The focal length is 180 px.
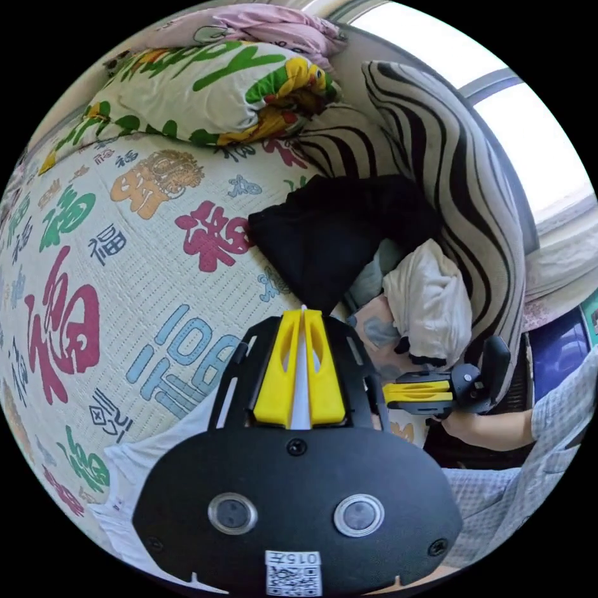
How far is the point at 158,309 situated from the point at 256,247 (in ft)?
0.55

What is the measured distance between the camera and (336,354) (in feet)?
0.28

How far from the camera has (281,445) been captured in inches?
1.74

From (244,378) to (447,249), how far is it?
0.38 m

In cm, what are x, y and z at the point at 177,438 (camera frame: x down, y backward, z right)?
(15.9, -13.9, -14.3)

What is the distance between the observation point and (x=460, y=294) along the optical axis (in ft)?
0.72

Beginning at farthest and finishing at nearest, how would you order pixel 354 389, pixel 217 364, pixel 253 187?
1. pixel 253 187
2. pixel 217 364
3. pixel 354 389

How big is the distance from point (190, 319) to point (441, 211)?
465mm

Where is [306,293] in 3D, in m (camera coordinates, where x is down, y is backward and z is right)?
(-0.008, -0.260, 0.012)

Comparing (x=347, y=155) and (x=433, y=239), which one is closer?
(x=433, y=239)

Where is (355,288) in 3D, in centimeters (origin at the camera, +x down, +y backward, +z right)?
(-1.8, -29.7, 9.7)

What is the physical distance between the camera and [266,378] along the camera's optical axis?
0.07m

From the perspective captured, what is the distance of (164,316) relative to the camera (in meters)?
0.18

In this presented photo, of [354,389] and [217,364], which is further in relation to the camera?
[217,364]

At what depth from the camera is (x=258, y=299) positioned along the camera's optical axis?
0.820 feet

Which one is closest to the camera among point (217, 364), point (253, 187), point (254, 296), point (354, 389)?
point (354, 389)

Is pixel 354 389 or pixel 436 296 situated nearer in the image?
pixel 354 389

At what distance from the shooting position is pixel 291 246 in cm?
26.8

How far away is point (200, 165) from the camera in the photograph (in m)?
0.28

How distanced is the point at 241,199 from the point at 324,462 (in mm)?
363

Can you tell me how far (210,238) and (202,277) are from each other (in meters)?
0.07

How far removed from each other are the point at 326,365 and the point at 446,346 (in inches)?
10.08

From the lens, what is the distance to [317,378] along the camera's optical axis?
7.3cm
